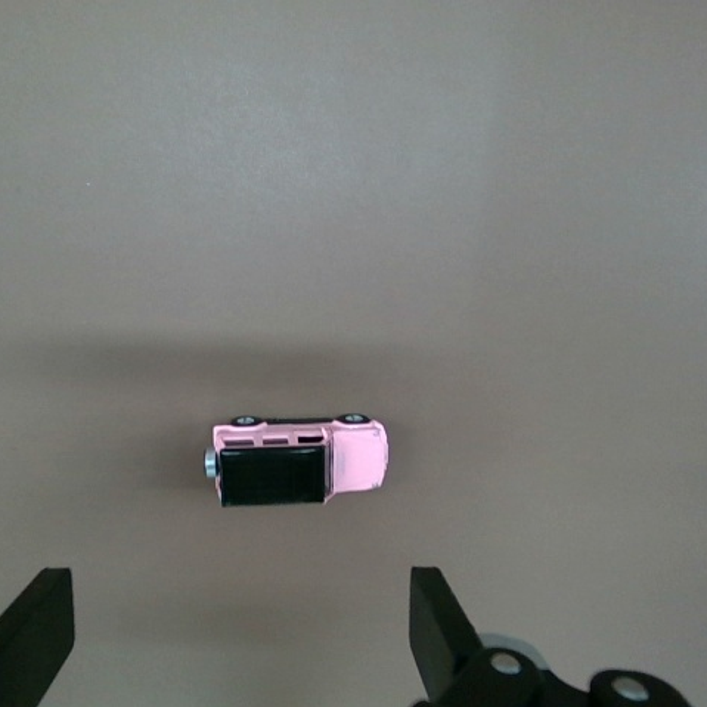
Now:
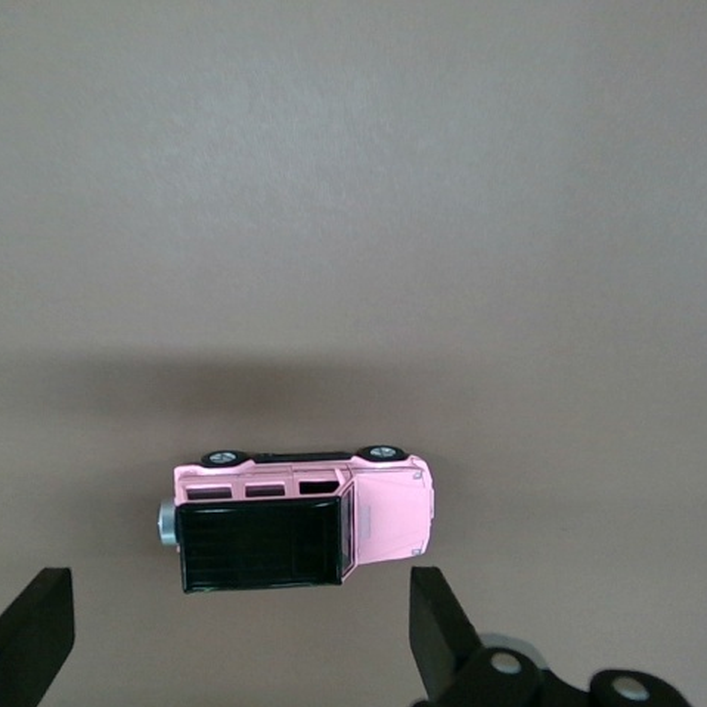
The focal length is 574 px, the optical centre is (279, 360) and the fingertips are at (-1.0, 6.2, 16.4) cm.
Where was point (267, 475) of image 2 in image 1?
[276, 432]
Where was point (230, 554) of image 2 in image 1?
[253, 482]
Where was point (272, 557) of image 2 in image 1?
[280, 484]
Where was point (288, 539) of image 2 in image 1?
[290, 473]
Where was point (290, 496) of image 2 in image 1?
[291, 445]
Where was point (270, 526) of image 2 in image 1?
[279, 464]
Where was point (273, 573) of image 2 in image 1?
[281, 495]
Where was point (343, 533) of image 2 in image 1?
[326, 471]
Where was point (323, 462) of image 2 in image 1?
[314, 424]
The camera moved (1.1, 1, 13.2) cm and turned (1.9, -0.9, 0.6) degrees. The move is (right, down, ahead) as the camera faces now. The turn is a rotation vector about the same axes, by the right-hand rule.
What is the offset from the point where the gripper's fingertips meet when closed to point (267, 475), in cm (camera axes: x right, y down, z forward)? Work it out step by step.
Same point in image 1: (276, 432)
Lens distortion: small
Without the rotation = (276, 432) rotated by (-1.9, 0.9, -0.6) degrees = (286, 451)
Shift in y = 451 - 475 = -24 px
Pixels from centre = 451 - 360 = 91 px
Depth = (focal length × move down - pixels from centre × move ahead) / shift = (574 × 1 - 91 × 13.2) / (-24) = (574 - 1201.2) / (-24) = -627.2 / (-24) = 26.1 cm
Right of the camera = (x - centre x) × depth / focal length = (267 - 279) × 26.1 / 574 = -0.5 cm
Down from the camera = (y - centre y) × depth / focal length = (475 - 360) × 26.1 / 574 = 5.2 cm
From the fingertips = (right, down, depth) - fingertips = (-0.5, 5.2, 26.1) - (-1.0, 6.2, 16.4) = (0.5, -1.0, 9.7) cm
Between the fingers? no
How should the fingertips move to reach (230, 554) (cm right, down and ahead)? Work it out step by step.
Same point in image 1: (253, 482)
Lens distortion: small
Without the rotation = (253, 482) rotated by (-1.9, 0.9, -0.6) degrees = (263, 502)
Shift in y = 502 - 554 = -52 px
Pixels from centre = 502 - 360 = 142 px
Depth = (focal length × move down - pixels from centre × move ahead) / shift = (574 × 1 - 142 × 13.2) / (-52) = (574 - 1874.4) / (-52) = -1300.4 / (-52) = 25.0 cm
Right of the camera = (x - centre x) × depth / focal length = (230 - 279) × 25.0 / 574 = -2.1 cm
Down from the camera = (y - centre y) × depth / focal length = (554 - 360) × 25.0 / 574 = 8.4 cm
From the fingertips = (right, down, depth) - fingertips = (-2.1, 8.4, 25.0) - (-1.0, 6.2, 16.4) = (-1.1, 2.2, 8.6) cm
Between the fingers? no
